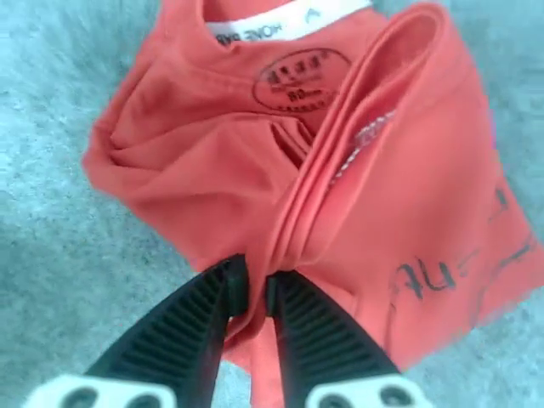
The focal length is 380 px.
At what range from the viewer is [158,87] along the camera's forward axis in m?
0.138

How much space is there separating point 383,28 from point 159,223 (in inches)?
4.20

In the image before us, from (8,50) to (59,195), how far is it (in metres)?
0.063

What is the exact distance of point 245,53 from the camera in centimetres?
11.9

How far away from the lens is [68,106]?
16.1cm

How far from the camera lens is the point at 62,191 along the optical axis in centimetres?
17.6

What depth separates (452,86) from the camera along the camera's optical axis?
0.127 m

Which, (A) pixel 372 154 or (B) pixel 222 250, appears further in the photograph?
(B) pixel 222 250

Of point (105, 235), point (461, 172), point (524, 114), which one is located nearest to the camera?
point (461, 172)

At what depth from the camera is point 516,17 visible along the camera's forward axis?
147 millimetres

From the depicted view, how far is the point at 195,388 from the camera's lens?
0.076 metres

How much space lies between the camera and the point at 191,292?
106mm

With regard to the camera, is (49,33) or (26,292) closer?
(49,33)

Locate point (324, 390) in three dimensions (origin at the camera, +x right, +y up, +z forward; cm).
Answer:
(0.8, -3.5, 7.3)

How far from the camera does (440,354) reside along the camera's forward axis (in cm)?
21.4

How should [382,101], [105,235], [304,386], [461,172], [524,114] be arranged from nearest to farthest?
[304,386] → [382,101] → [461,172] → [524,114] → [105,235]

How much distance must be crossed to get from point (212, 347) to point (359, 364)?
3.5 cm

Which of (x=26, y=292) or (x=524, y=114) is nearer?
(x=524, y=114)

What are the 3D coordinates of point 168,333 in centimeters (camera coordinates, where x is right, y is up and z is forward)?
(-2.6, -3.0, 8.9)

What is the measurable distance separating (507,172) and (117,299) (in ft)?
0.654

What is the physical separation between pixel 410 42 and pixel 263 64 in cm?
4.5

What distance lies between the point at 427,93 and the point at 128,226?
0.466 ft

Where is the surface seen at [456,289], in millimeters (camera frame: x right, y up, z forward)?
(75, -36, 165)
